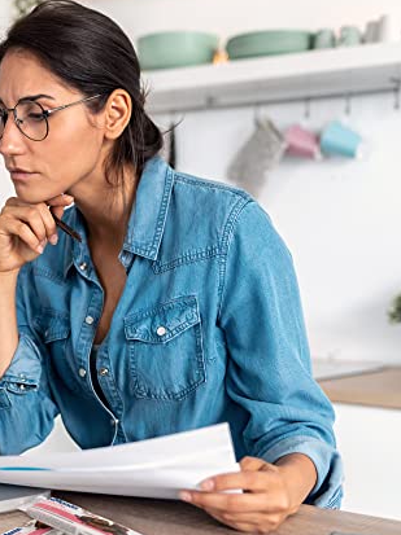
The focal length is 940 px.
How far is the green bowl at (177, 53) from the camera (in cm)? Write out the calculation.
Endpoints: (136, 52), (218, 44)
True size ≈ 24.4 cm
Apparent size = √((218 - 136)² + (52 - 44)²) = 82 px
Distance from the camera = focal length · true size / apparent size = 940 · 24.4 / 82 = 279.7 cm
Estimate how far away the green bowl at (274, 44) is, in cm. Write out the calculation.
Endpoints: (225, 48), (312, 38)
True size ≈ 24.7 cm
Apparent size = √((312 - 225)² + (48 - 38)²) = 88 px
Distance from the camera = focal length · true size / apparent size = 940 · 24.7 / 88 = 263.8 cm
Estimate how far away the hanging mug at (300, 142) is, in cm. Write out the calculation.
Endpoints: (284, 141), (319, 141)
True size ≈ 10.5 cm
Apparent size = 319 - 284 = 35 px
Distance from the camera = focal length · true size / apparent size = 940 · 10.5 / 35 = 282.0 cm
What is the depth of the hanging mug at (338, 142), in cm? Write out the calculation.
Endpoints: (318, 139), (362, 139)
True size ≈ 12.5 cm
Apparent size = 362 - 318 = 44 px
Distance from the camera = focal length · true size / apparent size = 940 · 12.5 / 44 = 267.0 cm
